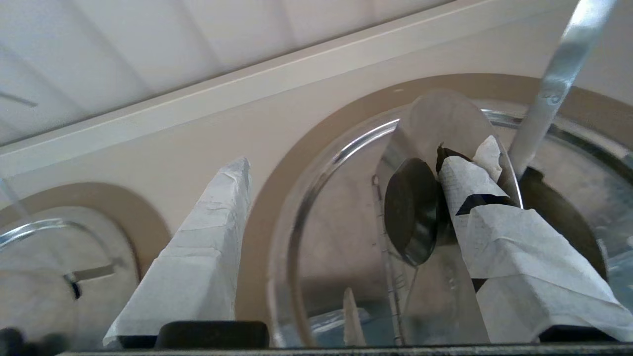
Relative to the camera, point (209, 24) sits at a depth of 276 mm.
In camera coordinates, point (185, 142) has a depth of 302 mm.
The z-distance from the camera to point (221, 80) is 295 mm.
